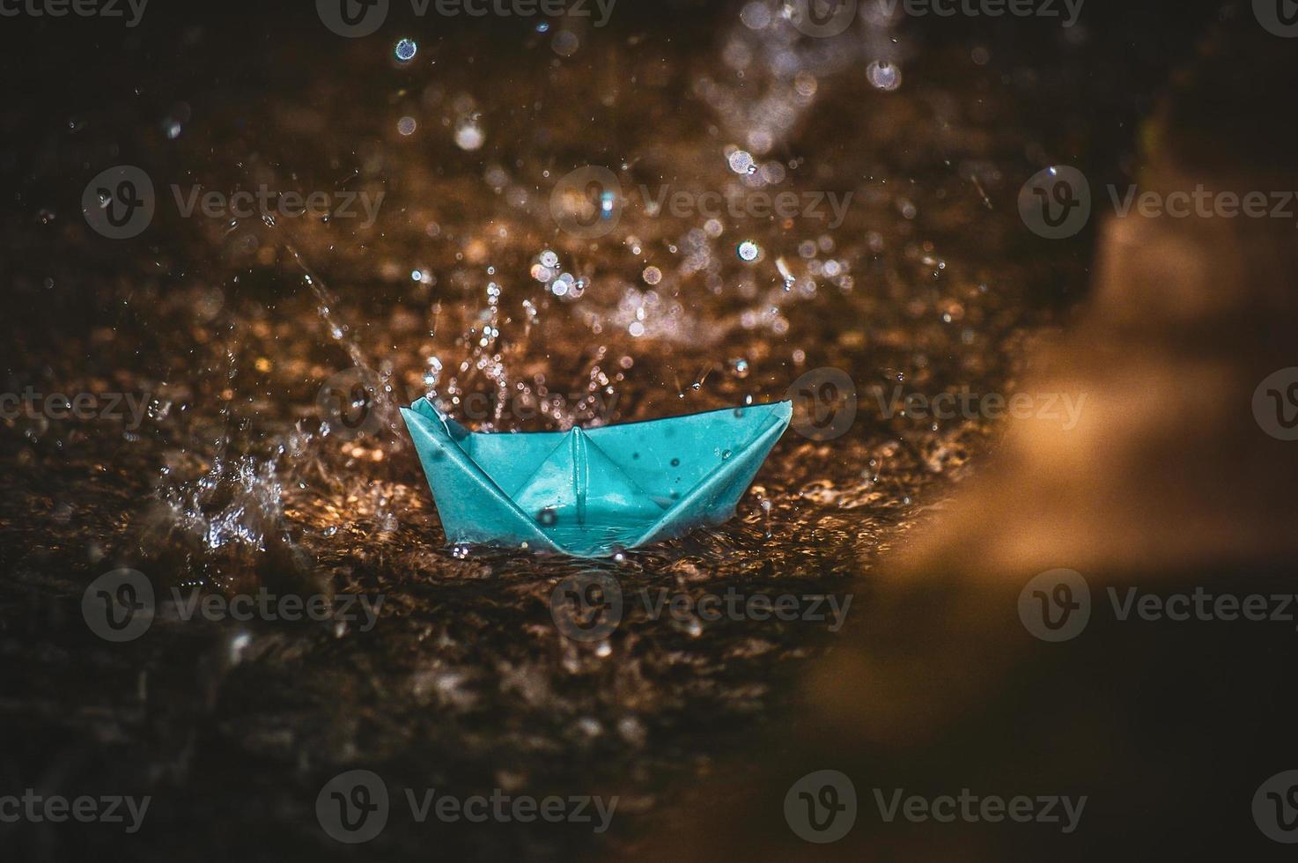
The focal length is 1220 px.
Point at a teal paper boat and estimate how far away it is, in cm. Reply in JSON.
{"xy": [592, 476], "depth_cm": 52.7}
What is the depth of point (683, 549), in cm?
52.9
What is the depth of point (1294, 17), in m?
0.605
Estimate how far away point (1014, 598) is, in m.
0.531
